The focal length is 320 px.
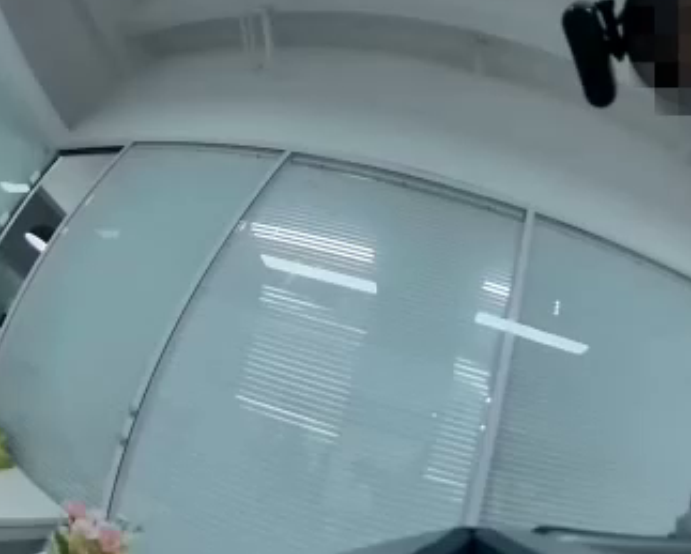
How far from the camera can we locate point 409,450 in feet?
2.719

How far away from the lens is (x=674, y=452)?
0.603 metres

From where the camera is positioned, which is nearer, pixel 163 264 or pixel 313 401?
pixel 313 401

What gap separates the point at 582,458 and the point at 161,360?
4.839ft

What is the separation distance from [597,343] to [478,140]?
45.65 inches

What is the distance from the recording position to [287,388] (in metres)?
1.004

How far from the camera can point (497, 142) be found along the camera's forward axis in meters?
1.540

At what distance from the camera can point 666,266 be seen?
1.014 meters

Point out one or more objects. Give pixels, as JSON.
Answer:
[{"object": "flowers", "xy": [88, 542]}]

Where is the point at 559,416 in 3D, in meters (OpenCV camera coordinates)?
(0.657, 0.414, 0.784)

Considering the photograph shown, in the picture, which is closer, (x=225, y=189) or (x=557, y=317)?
(x=557, y=317)

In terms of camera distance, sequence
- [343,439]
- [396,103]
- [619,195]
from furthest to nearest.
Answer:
[396,103], [619,195], [343,439]

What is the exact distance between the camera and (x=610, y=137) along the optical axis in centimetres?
154.3

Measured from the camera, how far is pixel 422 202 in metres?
1.372

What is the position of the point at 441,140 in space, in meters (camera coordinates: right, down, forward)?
(0.434, -0.695, 1.574)

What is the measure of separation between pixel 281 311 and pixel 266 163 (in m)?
0.824

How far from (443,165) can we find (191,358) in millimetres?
1283

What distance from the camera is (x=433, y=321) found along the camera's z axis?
3.445 feet
